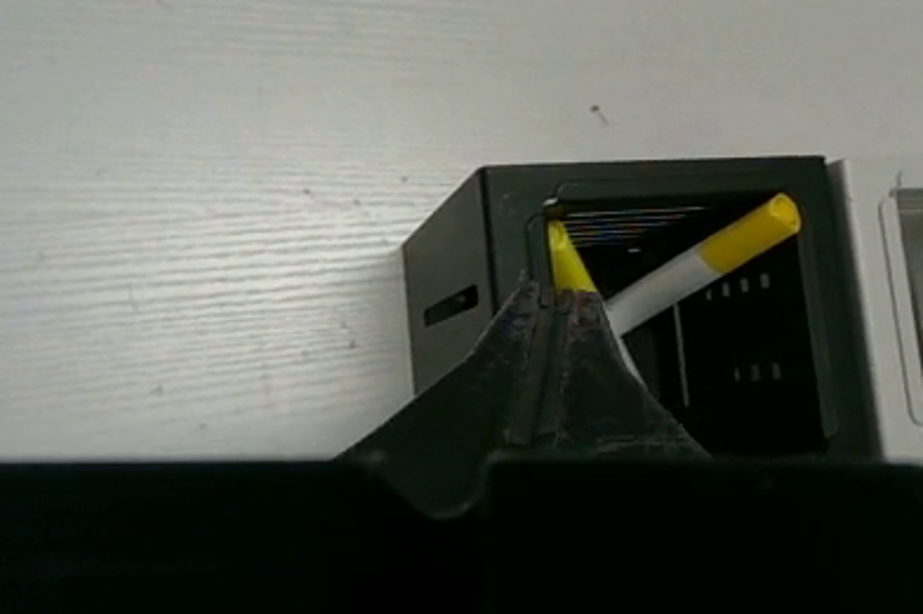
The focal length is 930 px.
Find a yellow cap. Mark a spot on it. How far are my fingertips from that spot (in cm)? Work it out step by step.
Where the fingertips would meet: pixel (558, 310), depth ≈ 14.9 cm
Yellow cap: pixel (775, 222), depth ≈ 26.1 cm
Ahead = object depth - fingertip depth = 26.1 - 14.9 = 11.2 cm
Right of the fingertips ≈ 5.7 cm
Down from the fingertips ≈ -1.2 cm
Straight-line distance = √(ahead² + right² + down²) = √(11.2² + 5.7² + (-1.2)²) = 12.6 cm
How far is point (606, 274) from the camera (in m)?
0.334
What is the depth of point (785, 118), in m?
0.435
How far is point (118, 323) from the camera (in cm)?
31.9
